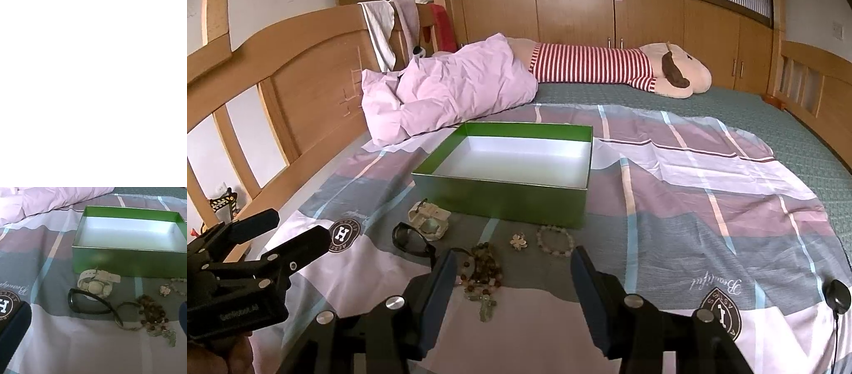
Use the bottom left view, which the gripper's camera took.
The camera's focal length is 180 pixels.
<question>Verify: the plaid bedsheet seen at (73, 359) has smaller depth from the camera than the small flower charm seen at (164, 289).
1) No 2) Yes</question>
<answer>2) Yes</answer>
<question>Let me know the depth of the white watch seen at (96, 283).
1) 0.700 meters 2) 0.327 meters</question>
<answer>2) 0.327 meters</answer>
<question>Which one is farther, camera-wise: the point at (61, 330) or the point at (61, 217)?
1) the point at (61, 217) 2) the point at (61, 330)</question>
<answer>1) the point at (61, 217)</answer>
<question>Find the distance between the point at (141, 258) and the camera.
1) 0.344 meters 2) 0.087 meters 3) 0.173 meters 4) 0.044 meters</question>
<answer>1) 0.344 meters</answer>
<question>Pick the farther one: the point at (177, 321) or the point at (9, 243).
1) the point at (9, 243) 2) the point at (177, 321)</question>
<answer>1) the point at (9, 243)</answer>
<question>How far is the point at (1, 338) from me, looking through this camera?
1) 0.078 meters 2) 0.128 meters</question>
<answer>1) 0.078 meters</answer>
